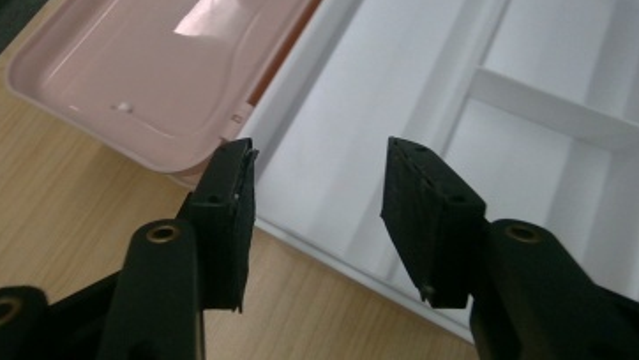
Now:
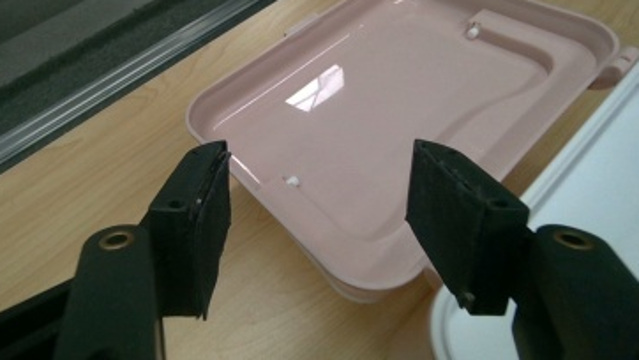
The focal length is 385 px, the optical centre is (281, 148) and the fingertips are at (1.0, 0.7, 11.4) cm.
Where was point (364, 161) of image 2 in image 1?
[187, 68]
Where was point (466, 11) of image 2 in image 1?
out of view
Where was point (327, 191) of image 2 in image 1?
[158, 106]
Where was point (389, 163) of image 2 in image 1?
[209, 62]
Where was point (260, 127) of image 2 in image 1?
[89, 68]
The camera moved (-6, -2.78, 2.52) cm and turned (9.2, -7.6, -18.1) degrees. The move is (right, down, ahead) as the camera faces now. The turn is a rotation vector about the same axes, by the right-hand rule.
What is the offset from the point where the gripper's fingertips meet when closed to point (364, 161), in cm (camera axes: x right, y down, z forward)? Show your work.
Same point in image 1: (187, 68)
Lens distortion: small
With the camera's turn undone = (187, 68) rotated by (-9.2, 7.6, 18.1) degrees = (259, 115)
Shift in x = 259 - 364 = -105 px
Pixels from centre = 259 - 281 = -22 px
Depth = (focal length · move right - pixels from centre · move ahead) / shift = (385 · (-6) - (-22) · 2.52) / (-105) = (-2310 - (-55.44)) / (-105) = -2254.56 / (-105) = 21.5 cm
Right of the camera = (x - centre x) · depth / focal length = (364 - 281) · 21.5 / 385 = 4.6 cm
Down from the camera = (y - centre y) · depth / focal length = (161 - 148) · 21.5 / 385 = 0.7 cm
From the fingertips = (right, down, depth) - fingertips = (4.6, 0.7, 21.5) - (1.0, 0.7, 11.4) = (3.6, 0.0, 10.1) cm
If I closed now, would that point be between the fingertips? no
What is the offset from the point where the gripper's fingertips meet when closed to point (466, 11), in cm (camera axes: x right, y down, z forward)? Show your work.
Same point in image 1: out of view, so can't triangulate
Estimated depth ≈ 26.8 cm
Right of the camera ≈ 13.1 cm
Down from the camera ≈ -9.7 cm
From the fingertips = (right, down, depth) - fingertips = (13.1, -9.7, 26.8) - (1.0, 0.7, 11.4) = (12.1, -10.4, 15.4) cm
If I closed now, would that point be between the fingertips? no
